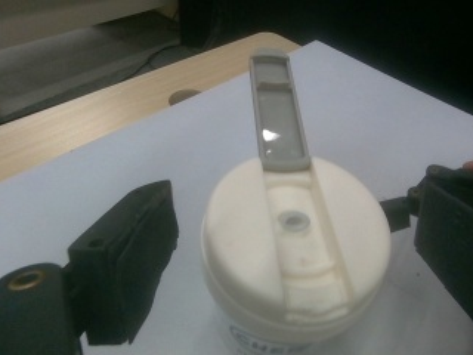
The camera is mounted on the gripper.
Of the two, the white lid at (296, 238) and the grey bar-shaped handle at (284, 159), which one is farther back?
grey bar-shaped handle
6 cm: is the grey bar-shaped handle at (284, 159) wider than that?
nope
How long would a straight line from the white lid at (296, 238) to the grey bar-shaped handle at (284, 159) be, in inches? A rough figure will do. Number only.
2
